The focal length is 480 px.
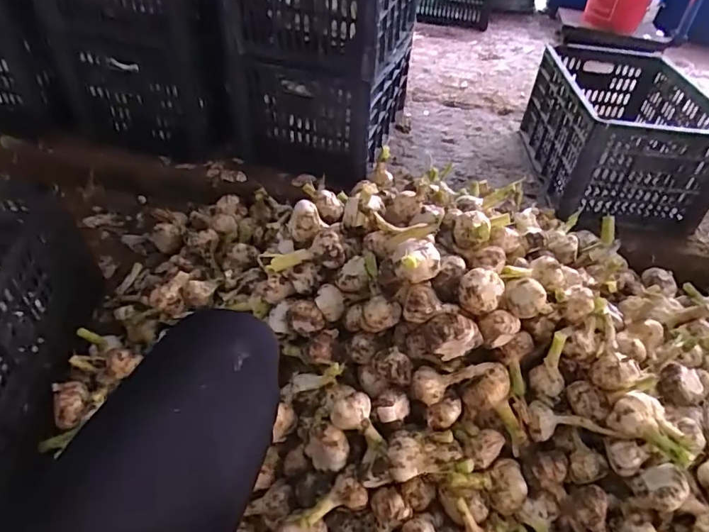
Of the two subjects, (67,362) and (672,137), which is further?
(672,137)

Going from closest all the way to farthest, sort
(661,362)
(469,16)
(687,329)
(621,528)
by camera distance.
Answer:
(621,528), (661,362), (687,329), (469,16)

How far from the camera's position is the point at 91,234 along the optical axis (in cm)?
102.7

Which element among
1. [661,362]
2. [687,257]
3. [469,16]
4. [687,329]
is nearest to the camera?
[661,362]

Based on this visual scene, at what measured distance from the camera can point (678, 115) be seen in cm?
109.8

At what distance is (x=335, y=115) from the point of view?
0.993 m

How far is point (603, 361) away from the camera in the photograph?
548 millimetres

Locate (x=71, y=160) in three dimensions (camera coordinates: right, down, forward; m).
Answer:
(-0.626, -0.235, 1.100)

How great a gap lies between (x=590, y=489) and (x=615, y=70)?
3.716 feet

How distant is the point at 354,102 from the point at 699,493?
2.685 feet

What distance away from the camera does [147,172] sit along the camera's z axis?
107.6cm

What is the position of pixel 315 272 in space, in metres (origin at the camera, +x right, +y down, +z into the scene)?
(-0.052, 0.009, 0.654)

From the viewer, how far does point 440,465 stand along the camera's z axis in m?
0.511

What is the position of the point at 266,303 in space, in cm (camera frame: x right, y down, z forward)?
(-12.0, 5.1, 67.0)

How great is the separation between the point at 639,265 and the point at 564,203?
199mm

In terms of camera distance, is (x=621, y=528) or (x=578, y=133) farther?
(x=578, y=133)

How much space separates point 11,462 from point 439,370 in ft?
1.902

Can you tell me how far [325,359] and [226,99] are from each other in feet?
2.062

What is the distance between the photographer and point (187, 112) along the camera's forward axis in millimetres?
1019

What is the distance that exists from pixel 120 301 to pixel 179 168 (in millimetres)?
324

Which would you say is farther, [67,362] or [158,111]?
[158,111]

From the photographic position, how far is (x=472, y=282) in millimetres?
544

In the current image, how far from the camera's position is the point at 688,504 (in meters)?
0.504
